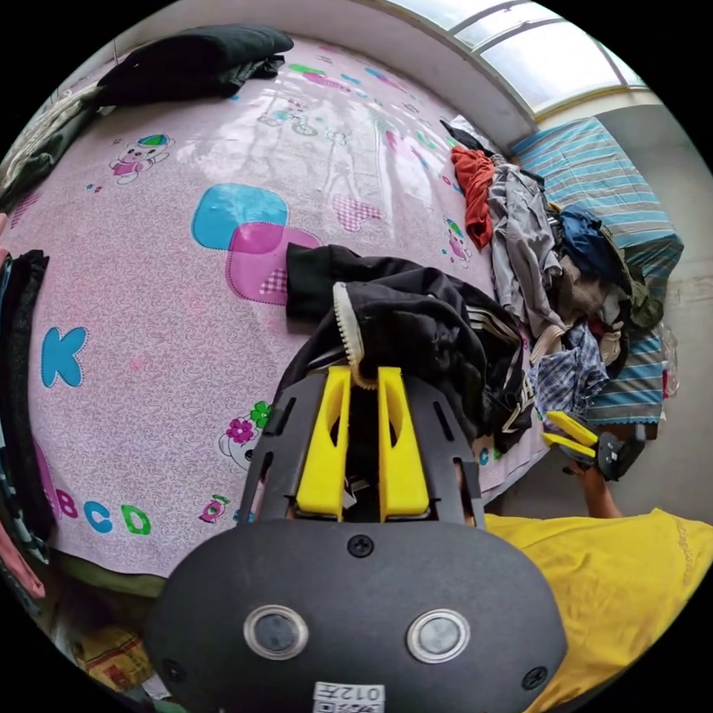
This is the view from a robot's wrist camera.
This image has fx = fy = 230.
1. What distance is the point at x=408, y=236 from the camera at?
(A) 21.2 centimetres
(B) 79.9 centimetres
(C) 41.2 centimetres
(C)
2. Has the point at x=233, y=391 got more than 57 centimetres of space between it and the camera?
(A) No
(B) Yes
(A)
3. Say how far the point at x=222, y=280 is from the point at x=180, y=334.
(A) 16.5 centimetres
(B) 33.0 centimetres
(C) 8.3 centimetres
(C)
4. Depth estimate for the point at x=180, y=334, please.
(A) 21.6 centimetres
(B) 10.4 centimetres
(A)
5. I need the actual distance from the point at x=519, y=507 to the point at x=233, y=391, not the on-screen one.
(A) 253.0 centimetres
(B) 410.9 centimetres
(A)
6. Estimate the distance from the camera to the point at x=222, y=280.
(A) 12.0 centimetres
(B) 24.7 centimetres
(B)
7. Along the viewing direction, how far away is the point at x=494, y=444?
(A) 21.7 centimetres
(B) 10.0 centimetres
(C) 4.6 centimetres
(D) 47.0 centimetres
(D)
